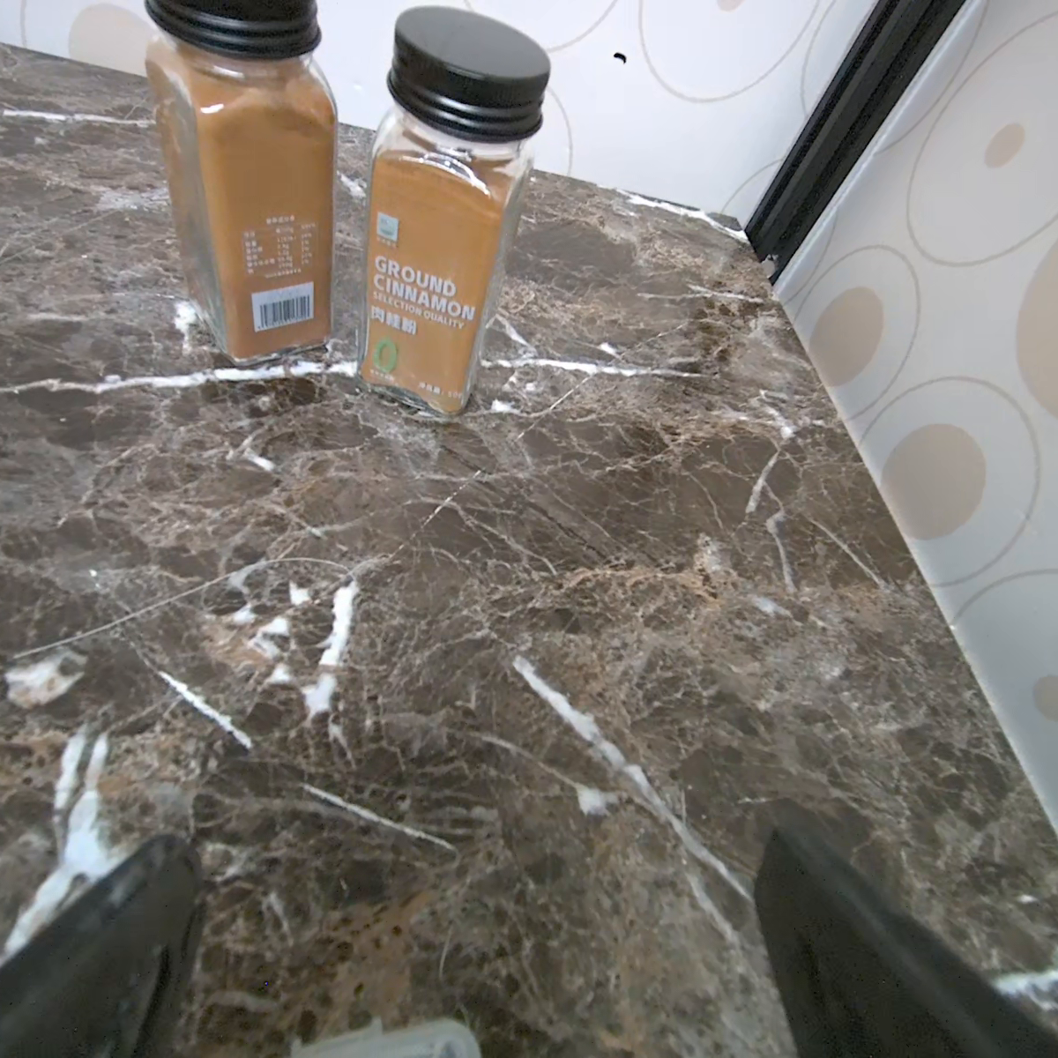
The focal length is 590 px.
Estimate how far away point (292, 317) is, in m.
0.21
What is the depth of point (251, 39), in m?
0.15
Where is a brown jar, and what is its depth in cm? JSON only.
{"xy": [468, 75], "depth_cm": 14.5}
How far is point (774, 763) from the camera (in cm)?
18.1
